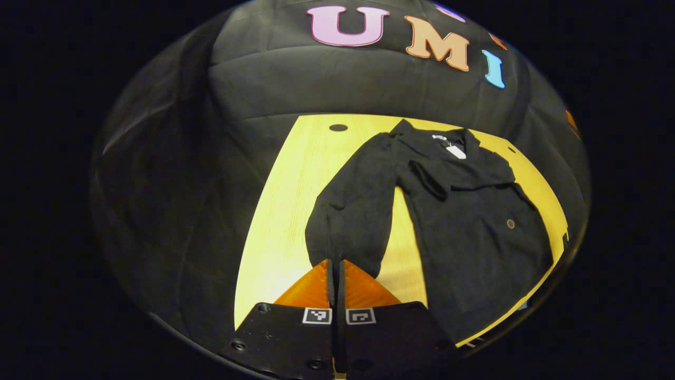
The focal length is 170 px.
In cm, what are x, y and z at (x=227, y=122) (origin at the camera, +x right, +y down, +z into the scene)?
(-46.8, -33.6, 54.0)

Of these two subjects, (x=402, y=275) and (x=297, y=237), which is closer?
(x=402, y=275)

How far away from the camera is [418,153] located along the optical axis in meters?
0.32

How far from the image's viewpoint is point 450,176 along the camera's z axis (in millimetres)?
247

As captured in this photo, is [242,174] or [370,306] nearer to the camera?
[370,306]

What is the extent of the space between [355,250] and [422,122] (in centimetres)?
54.7

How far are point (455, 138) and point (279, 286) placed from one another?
0.57 m

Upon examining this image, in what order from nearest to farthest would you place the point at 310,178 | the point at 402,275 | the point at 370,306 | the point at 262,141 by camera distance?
the point at 370,306
the point at 402,275
the point at 310,178
the point at 262,141

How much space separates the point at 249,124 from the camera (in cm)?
56.5

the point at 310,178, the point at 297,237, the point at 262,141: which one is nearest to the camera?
the point at 297,237

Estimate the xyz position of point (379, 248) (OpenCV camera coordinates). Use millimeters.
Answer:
(52, 78, 188)

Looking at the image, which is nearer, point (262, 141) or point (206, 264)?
point (206, 264)

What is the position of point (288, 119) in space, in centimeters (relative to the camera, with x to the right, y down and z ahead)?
(-18.6, -31.9, 57.1)

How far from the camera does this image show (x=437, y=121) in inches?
23.20

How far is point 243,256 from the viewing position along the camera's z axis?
0.584ft

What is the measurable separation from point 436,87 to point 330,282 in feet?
2.56

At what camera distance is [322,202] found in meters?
0.23

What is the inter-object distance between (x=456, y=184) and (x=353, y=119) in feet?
1.25

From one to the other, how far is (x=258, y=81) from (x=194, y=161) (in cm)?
41.0

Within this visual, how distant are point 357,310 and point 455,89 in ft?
2.79

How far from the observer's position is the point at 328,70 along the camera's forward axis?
446 millimetres

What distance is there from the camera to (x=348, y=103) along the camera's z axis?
54.6 centimetres

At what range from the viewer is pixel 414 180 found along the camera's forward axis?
10.36 inches
